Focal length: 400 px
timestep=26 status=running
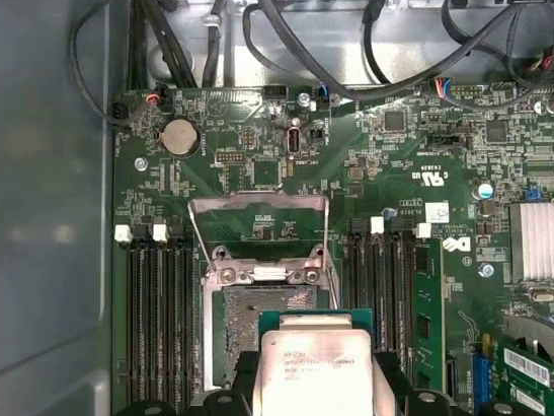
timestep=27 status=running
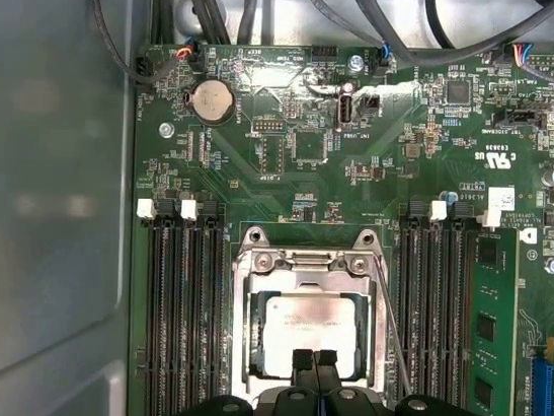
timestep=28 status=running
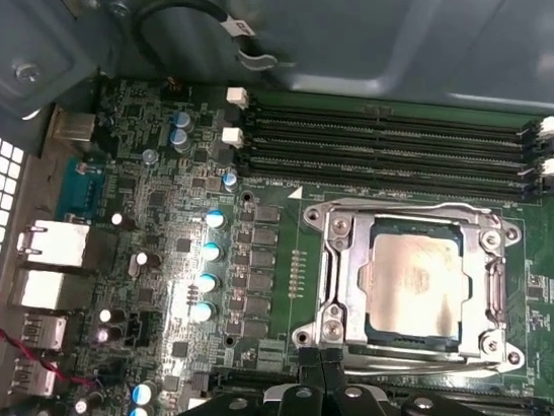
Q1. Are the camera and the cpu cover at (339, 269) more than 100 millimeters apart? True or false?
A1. True.

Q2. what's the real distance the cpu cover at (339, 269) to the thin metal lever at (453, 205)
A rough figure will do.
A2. 61 millimeters.

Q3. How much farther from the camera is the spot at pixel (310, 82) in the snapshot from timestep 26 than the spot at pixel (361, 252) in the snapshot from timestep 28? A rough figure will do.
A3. 60 millimeters.

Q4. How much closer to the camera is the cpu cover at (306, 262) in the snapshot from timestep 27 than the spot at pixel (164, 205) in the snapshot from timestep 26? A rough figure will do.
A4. 39 millimeters.

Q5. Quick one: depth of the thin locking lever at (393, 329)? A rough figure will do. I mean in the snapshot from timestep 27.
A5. 194 millimeters.

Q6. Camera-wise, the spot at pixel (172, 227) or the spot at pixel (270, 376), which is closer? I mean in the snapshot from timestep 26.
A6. The spot at pixel (270, 376).

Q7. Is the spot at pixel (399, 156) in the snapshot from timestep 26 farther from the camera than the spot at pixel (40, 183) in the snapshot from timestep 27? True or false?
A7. True.

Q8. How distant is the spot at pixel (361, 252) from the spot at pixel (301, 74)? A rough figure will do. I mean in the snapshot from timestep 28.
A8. 91 millimeters.

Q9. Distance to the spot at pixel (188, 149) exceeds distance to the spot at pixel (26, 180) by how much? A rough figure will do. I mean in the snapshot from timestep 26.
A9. 62 millimeters.

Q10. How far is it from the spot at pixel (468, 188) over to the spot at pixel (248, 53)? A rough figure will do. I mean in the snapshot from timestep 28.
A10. 120 millimeters.

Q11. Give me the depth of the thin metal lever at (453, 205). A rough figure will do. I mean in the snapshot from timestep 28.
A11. 184 millimeters.

